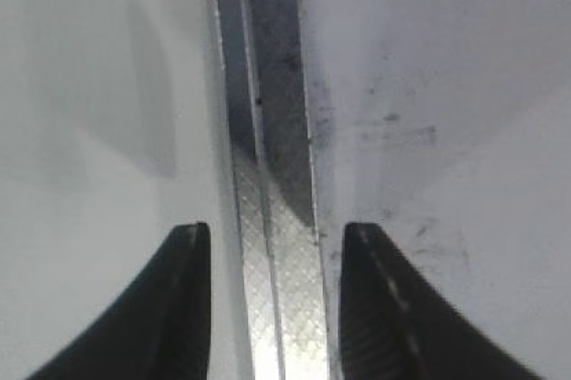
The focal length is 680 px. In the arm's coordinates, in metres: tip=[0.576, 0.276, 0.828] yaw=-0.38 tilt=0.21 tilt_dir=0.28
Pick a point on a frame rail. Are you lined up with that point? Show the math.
Frame rail: pixel (264, 132)
Going straight down, the gripper lands at: (262, 247)
Error right in the image ≈ 0.000 m
Error up in the image ≈ 0.025 m
Image right, in the arm's axes = (cos(yaw), sin(yaw)) = (cos(-0.38), sin(-0.38)) = (0.929, -0.371)
Image up, in the arm's axes = (-sin(yaw), cos(yaw)) = (0.371, 0.929)
Move = error right × image right + error up × image up = 0.000 × (0.929, -0.371) + 0.025 × (0.371, 0.929) = (0.009, 0.023) m
Target = tip + move = (0.576, 0.276) + (0.009, 0.023) = (0.585, 0.299) m
Length of the move = √(0.009² + 0.023²) = 0.025 m
Lined up (within 0.02 m)? 0.025 ≥ 0.02, so no
